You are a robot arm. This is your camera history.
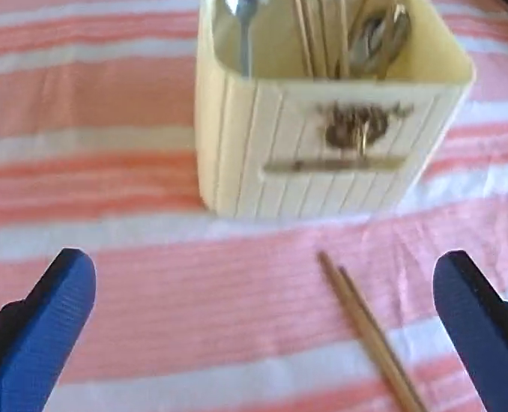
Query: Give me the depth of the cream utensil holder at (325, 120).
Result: 244mm
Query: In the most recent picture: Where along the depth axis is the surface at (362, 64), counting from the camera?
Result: 324mm
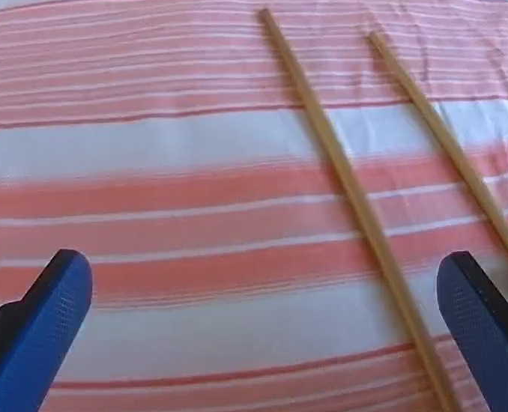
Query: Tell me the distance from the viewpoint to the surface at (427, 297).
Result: 168mm
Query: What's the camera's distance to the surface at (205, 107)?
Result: 198mm
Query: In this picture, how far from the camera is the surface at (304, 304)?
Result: 163mm
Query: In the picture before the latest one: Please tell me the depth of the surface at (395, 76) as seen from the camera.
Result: 324mm
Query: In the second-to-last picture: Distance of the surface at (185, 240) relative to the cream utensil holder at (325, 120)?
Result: 124mm
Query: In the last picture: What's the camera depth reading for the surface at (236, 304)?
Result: 162mm
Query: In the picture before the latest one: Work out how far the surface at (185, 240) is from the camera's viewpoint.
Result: 304mm
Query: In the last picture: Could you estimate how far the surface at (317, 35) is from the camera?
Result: 224mm
